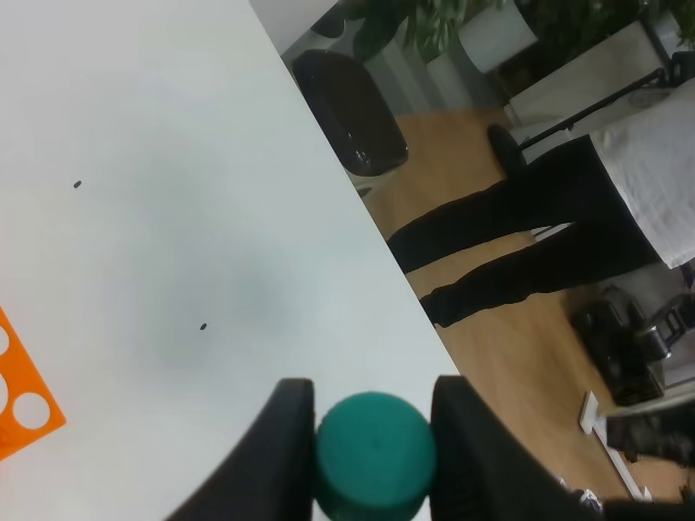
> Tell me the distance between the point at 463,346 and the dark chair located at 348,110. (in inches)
49.0 inches.
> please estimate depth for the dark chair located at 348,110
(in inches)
46.6 inches.
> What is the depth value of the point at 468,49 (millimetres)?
3411 millimetres.
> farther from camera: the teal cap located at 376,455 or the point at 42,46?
The point at 42,46.
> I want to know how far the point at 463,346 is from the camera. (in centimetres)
222.0 centimetres.
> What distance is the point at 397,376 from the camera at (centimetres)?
62.9 centimetres.
